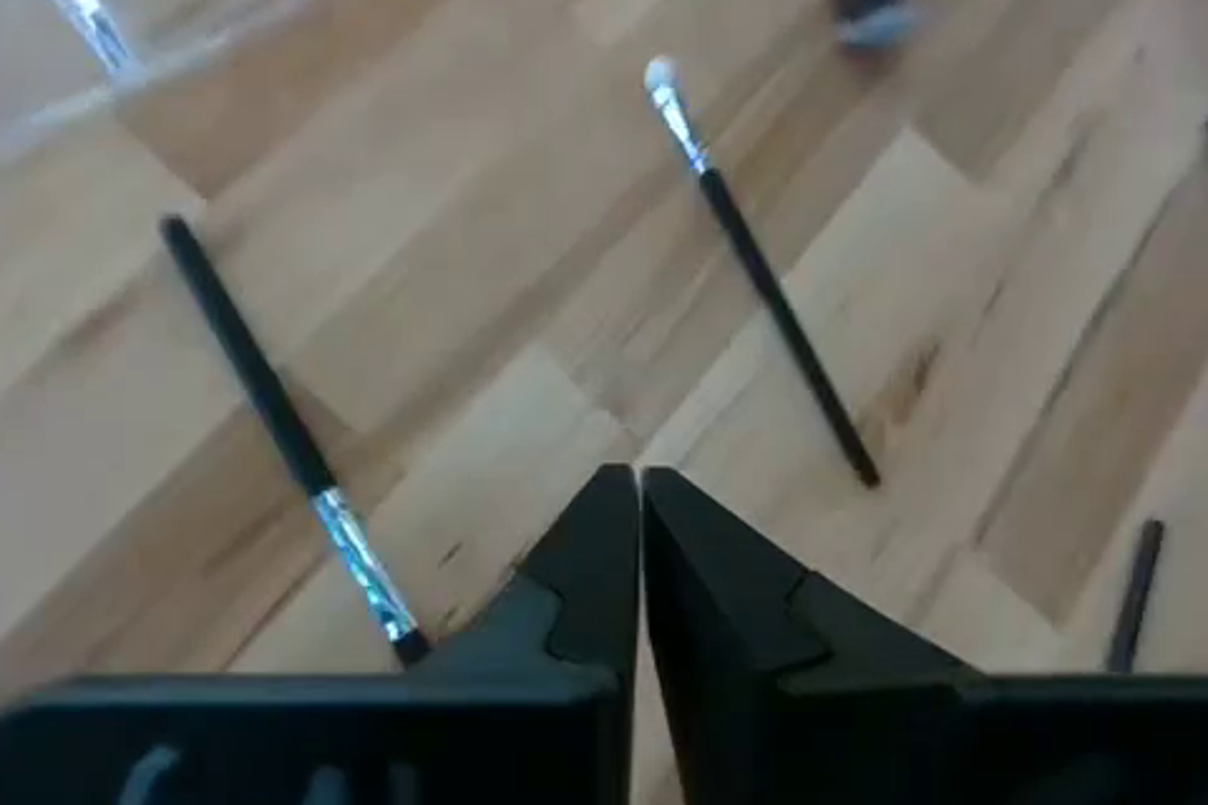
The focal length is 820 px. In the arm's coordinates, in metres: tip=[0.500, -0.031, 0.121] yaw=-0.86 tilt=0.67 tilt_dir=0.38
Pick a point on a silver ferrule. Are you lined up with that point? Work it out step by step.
Silver ferrule: at (330, 506)
Where the gripper would land, going straight down: (506, 556)
Gap right in the picture ≈ -0.046 m
Gap up in the picture ≈ 0.011 m
Picture right, in the arm's axes = (cos(yaw), sin(yaw)) = (cos(-0.86), sin(-0.86)) = (0.652, -0.758)
Picture up, in the arm's axes = (-sin(yaw), cos(yaw)) = (0.758, 0.652)
Move = gap right × picture right + gap up × picture up = -0.046 × (0.652, -0.758) + 0.011 × (0.758, 0.652) = (-0.022, 0.042) m
Goal = tip + move = (0.500, -0.031) + (-0.022, 0.042) = (0.478, 0.011) m
Length of the move = √((-0.022)² + 0.042²) = 0.047 m
Lined up (within 0.02 m)? 0.047 ≥ 0.02, so no
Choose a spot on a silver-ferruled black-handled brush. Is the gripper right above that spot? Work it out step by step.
Silver-ferruled black-handled brush: at (874, 11)
Where the gripper would land, going straight down: (506, 556)
Gap right in the picture ≈ 0.117 m
Gap up in the picture ≈ 0.179 m
Picture right, in the arm's axes = (cos(yaw), sin(yaw)) = (cos(-0.86), sin(-0.86)) = (0.652, -0.758)
Picture up, in the arm's axes = (-sin(yaw), cos(yaw)) = (0.758, 0.652)
Move = gap right × picture right + gap up × picture up = 0.117 × (0.652, -0.758) + 0.179 × (0.758, 0.652) = (0.212, 0.028) m
Goal = tip + move = (0.500, -0.031) + (0.212, 0.028) = (0.712, -0.003) m
Length of the move = √(0.212² + 0.028²) = 0.214 m
Lined up (within 0.02 m)? 0.214 ≥ 0.02, so no
